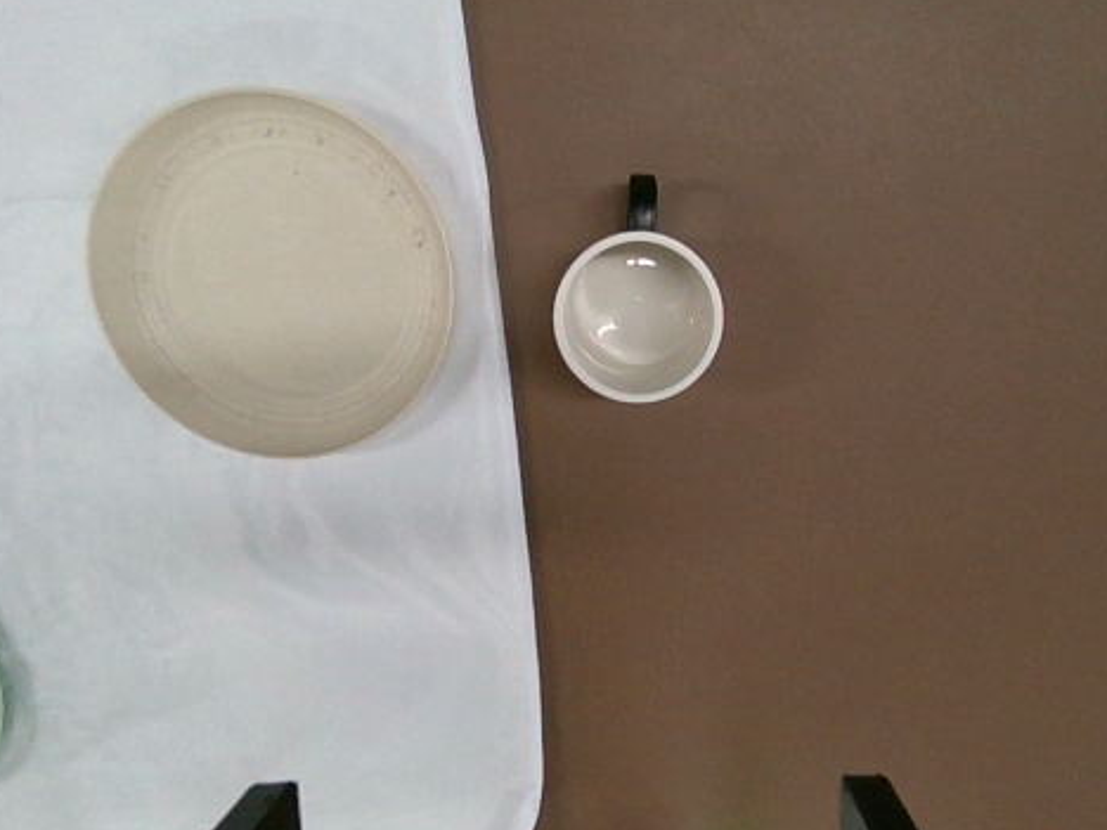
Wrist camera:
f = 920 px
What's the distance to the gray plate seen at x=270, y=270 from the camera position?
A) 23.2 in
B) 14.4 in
A
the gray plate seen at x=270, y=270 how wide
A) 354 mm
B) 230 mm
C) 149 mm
B
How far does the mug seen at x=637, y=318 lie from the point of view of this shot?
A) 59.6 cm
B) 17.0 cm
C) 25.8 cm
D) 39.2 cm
A
